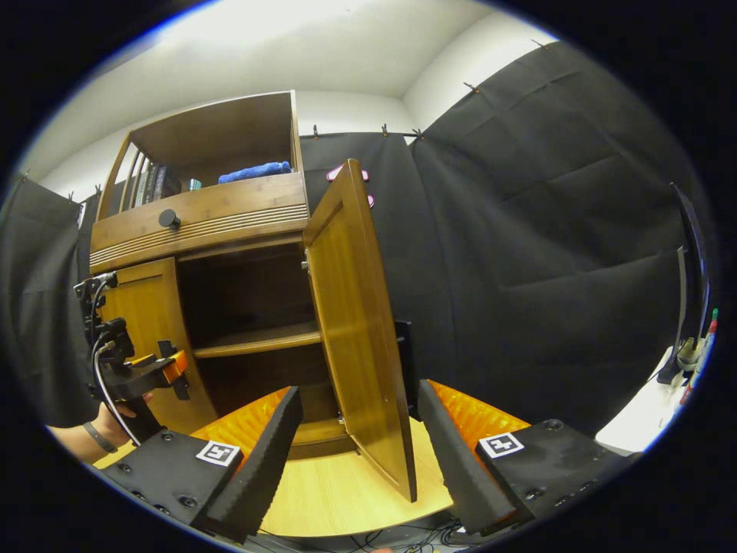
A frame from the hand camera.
Looking at this photo, what's the depth of pixel (463, 249)? Use cm.
~99.0 centimeters
Looking at this photo, what's the depth of pixel (204, 347)? Use cm.
~42.3 centimeters
Looking at this photo, what's the depth of pixel (455, 293)? Use cm.
~103.0 centimeters
Looking at this photo, what's the depth of pixel (183, 266)? Use cm.
~43.4 centimeters
Looking at this photo, what's the depth of pixel (560, 306)? Use cm.
~59.9 centimeters
Looking at this photo, what's the depth of pixel (313, 255)? Use cm.
~38.9 centimeters
